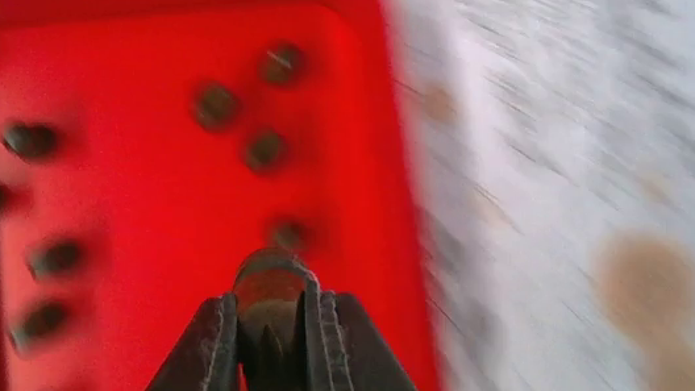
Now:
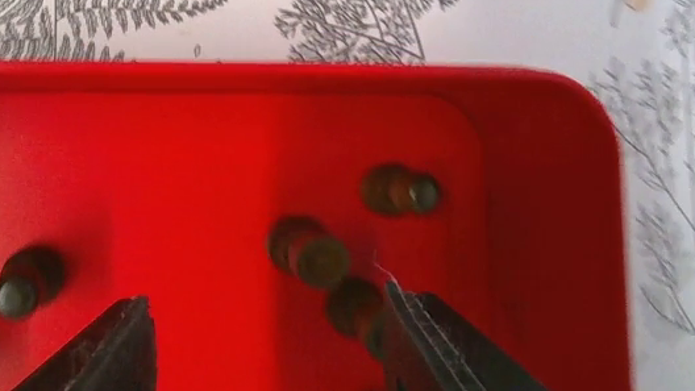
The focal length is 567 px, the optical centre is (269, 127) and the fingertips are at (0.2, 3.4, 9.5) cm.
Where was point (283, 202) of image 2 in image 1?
[205, 80]
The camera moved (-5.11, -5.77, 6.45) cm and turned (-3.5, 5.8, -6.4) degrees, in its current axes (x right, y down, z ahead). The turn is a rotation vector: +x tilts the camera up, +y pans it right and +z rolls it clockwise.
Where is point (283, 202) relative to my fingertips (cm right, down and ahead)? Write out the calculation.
Match in image 1: (205, 80)
Lens distortion: small
Corrected for the turn = (205, 80) rotated by (3.5, -5.8, 6.4) degrees = (153, 34)
Parallax in y = 34 - 202 = -168 px
Pixels from centre = 34 - 127 = -93 px
Depth = (focal length * move down - pixels from centre * move ahead) / parallax = (567 * (-5.77) - (-93) * 6.45) / (-168) = (-3271.59 - (-599.85)) / (-168) = -2671.74 / (-168) = 15.9 cm
Right of the camera = (x - centre x) * depth / focal length = (283 - 269) * 15.9 / 567 = 0.4 cm
Down from the camera = (y - centre y) * depth / focal length = (202 - 127) * 15.9 / 567 = 2.1 cm
Offset = (right, down, depth) - fingertips = (0.4, 2.1, 15.9) - (0.2, 3.4, 9.5) = (0.2, -1.3, 6.4) cm
Would the fingertips close on that exact spot? no
